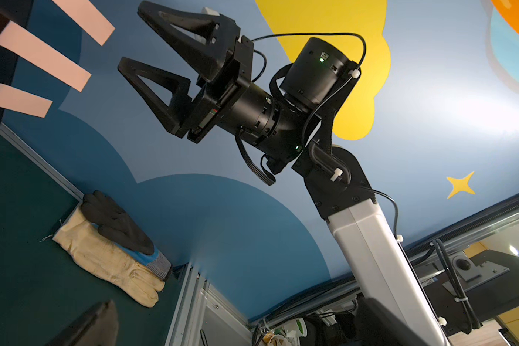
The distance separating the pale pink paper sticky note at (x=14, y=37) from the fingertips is 224 mm.
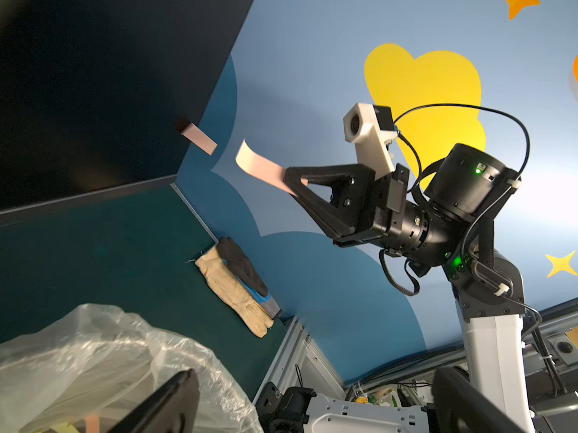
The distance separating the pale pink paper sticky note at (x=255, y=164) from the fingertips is 173 mm.
